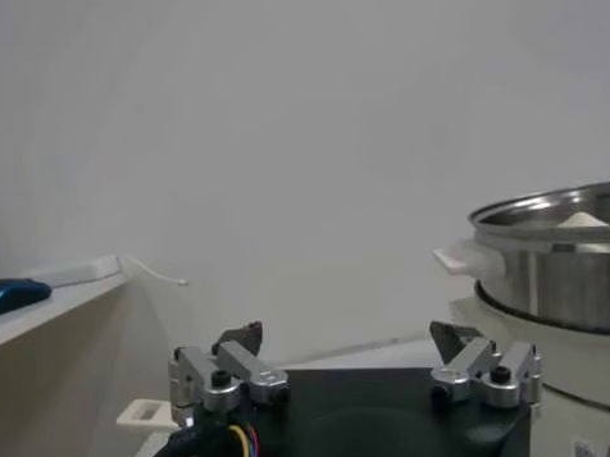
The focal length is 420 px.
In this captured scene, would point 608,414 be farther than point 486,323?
No

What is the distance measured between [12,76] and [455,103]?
709 mm

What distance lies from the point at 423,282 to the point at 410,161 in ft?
0.658

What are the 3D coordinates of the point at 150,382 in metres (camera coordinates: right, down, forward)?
(-0.267, 0.267, 0.738)

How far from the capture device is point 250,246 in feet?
2.311

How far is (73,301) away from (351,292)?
407 mm

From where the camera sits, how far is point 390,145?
0.679 m

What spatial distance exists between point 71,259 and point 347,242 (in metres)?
0.460

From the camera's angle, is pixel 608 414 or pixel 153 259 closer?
pixel 608 414

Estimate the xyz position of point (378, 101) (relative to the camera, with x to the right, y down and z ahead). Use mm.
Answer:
(118, -202, 672)

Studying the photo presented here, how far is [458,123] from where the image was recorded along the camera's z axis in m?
0.671

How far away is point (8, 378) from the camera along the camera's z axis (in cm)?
74.0

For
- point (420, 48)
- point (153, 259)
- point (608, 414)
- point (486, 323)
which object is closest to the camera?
point (608, 414)

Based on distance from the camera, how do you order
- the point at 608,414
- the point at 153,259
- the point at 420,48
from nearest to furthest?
the point at 608,414
the point at 420,48
the point at 153,259

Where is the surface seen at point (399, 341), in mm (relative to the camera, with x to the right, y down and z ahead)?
(161, 192, 712)

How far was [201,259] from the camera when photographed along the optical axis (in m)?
0.709

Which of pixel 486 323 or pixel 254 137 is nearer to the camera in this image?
pixel 486 323

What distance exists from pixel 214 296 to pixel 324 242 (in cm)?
20.6

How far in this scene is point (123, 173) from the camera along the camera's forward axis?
0.698m

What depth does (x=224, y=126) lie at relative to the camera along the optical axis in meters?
0.685

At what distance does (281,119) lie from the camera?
0.680 m

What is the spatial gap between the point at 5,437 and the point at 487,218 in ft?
2.856

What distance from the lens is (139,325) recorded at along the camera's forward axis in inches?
28.58
